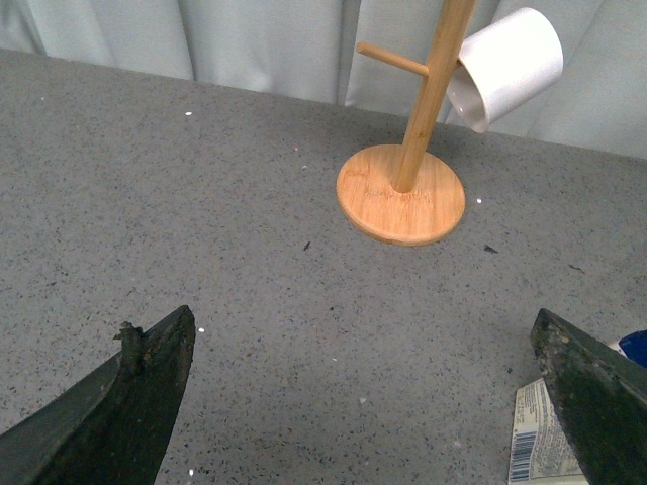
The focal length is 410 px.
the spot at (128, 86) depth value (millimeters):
499
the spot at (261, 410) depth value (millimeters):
285
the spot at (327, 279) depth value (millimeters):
353
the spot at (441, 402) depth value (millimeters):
297
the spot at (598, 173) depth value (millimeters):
467
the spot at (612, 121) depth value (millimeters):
462
